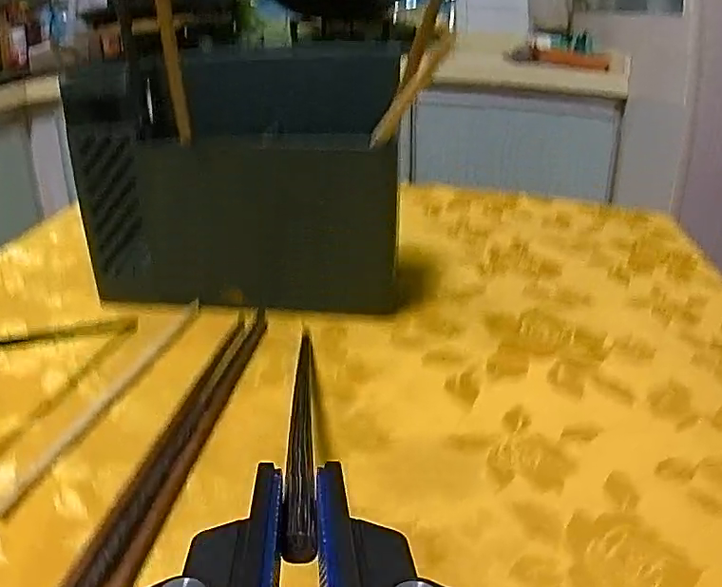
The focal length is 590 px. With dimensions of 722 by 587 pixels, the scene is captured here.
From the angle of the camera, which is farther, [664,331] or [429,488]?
[664,331]

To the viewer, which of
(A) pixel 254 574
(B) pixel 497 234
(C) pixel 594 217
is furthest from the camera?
(C) pixel 594 217

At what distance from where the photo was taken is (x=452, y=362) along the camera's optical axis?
0.329m

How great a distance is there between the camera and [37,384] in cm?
30.2

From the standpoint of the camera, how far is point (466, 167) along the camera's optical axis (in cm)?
104.5

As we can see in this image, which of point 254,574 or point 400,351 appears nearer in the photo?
point 254,574

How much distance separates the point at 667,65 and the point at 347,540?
89.5 cm

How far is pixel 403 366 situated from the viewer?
325mm

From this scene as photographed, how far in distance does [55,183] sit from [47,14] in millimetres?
616

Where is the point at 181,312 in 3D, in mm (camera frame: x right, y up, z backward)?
(-119, -12, -379)

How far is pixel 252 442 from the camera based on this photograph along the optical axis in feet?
0.870

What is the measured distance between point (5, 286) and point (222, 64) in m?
0.258

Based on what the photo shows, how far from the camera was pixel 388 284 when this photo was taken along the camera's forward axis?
0.363 m

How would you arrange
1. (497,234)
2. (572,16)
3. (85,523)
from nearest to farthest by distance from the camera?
(85,523), (497,234), (572,16)

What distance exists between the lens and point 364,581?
0.253 feet

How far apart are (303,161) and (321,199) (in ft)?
0.082

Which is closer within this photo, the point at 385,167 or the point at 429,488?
the point at 429,488

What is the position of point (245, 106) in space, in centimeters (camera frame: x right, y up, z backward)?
(-7.1, 12.0, -35.6)

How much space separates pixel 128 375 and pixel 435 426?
0.562 feet

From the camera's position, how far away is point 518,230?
1.700 feet

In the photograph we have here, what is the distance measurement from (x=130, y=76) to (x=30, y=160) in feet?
3.293

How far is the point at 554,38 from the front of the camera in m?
1.293

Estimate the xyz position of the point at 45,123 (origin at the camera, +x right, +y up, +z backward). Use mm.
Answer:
(-659, 376, -1081)
